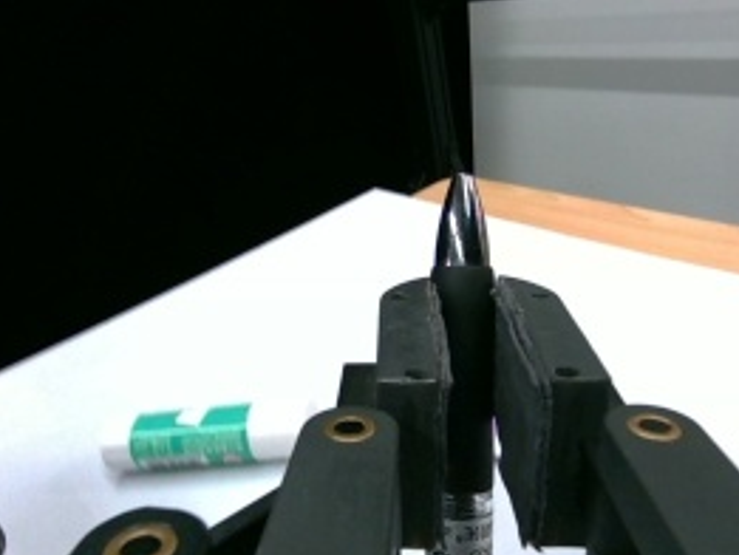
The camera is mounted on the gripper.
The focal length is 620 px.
Could you estimate how far the spot at x=536, y=230 is from the camera in m? Answer in JSON.

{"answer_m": 0.417}

Let me know whether the spot at x=434, y=199 is farther from the camera than 1 metre. Answer in JSON.

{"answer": false}

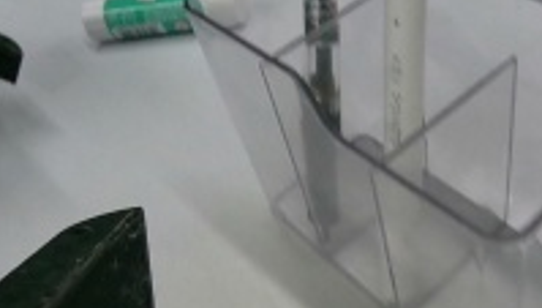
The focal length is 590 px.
Could you estimate how far the spot at x=371, y=186 is from the camera in m? Answer in JSON.

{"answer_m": 0.151}

Let me know whether the spot at x=93, y=129 is farther from the camera than 0.42 metres. Answer in JSON.

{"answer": false}

